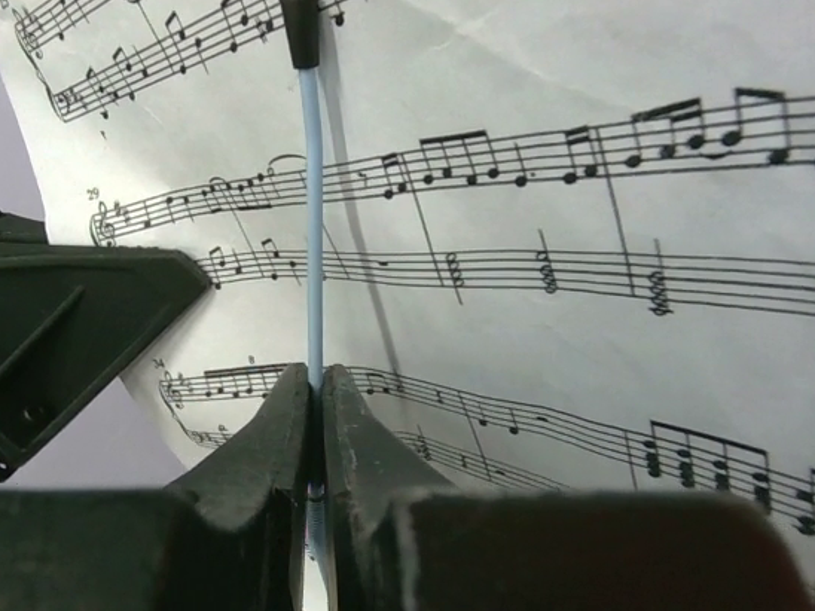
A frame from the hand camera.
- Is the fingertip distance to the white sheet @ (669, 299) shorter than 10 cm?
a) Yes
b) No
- a)
